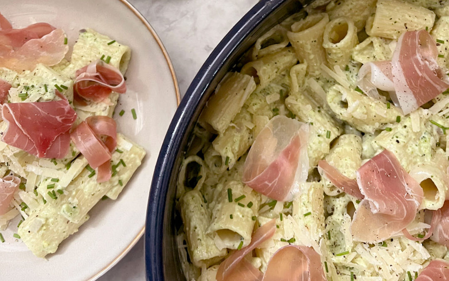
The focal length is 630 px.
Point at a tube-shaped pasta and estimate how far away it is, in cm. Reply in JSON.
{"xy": [198, 230], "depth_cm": 31.7}
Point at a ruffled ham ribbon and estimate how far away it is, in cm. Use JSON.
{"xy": [379, 197], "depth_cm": 31.7}
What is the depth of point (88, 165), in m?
0.376
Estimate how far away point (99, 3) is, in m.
0.380
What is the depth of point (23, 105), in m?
0.360
